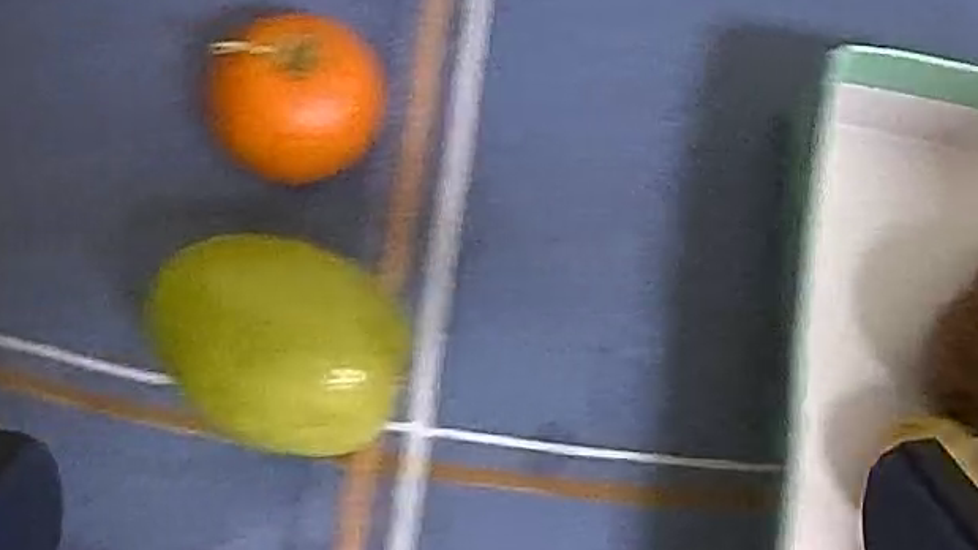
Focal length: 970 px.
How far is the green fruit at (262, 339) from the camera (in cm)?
17.8
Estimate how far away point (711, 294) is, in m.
0.206
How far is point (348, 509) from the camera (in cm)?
18.4
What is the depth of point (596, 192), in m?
0.213
